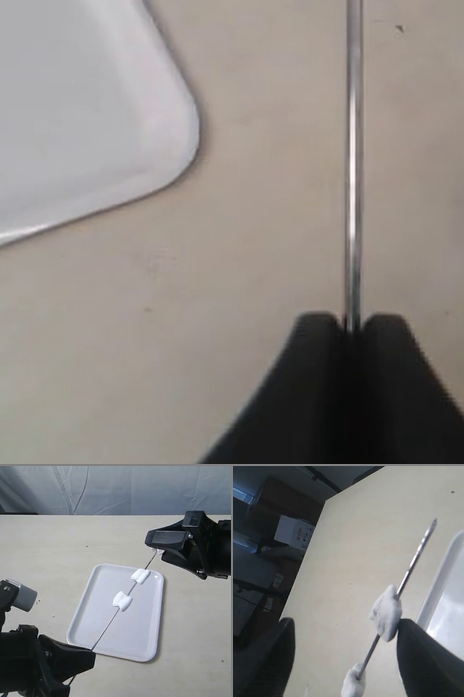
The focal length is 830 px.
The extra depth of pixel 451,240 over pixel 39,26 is 2.0in.
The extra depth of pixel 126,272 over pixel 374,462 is 7.6in.
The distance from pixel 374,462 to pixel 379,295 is 9.5in.
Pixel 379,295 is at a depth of 12.8in.
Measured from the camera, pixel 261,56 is 13.5in away.
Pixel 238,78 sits 13.2in from the camera.
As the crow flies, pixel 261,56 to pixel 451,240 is 4.4in.
